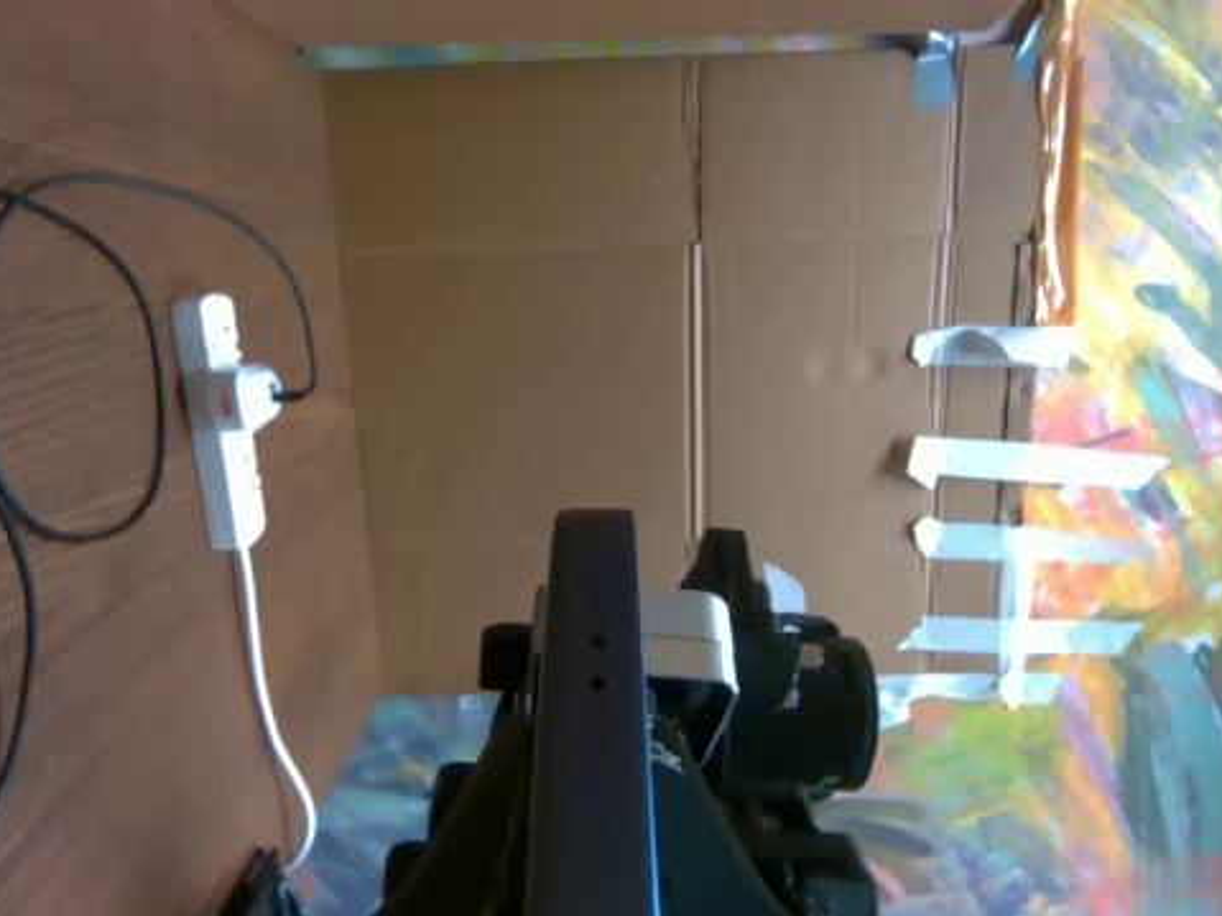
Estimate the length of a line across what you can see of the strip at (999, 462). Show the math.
Real size ≈ 32.9 cm
Edge pixels: (909, 461), (1164, 464)
Apparent size = √((1164 - 909)² + (464 - 461)²) = 255 px
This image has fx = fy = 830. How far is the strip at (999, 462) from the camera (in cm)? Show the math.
Distance = focal length × real size / apparent size = 830 × 32.9 / 255 = 107.1 cm
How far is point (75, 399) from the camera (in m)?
0.52
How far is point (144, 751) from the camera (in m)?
0.58
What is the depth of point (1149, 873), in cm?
121.1
